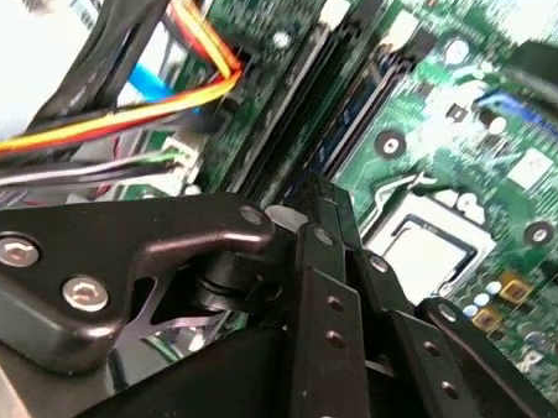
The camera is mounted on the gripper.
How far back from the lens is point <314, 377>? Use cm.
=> 7.3 cm.
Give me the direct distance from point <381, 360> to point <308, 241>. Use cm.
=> About 3.5 cm apart.
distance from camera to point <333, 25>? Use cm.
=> Somewhere near 15.0 cm.
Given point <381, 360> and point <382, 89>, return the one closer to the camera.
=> The nearer one is point <381, 360>.
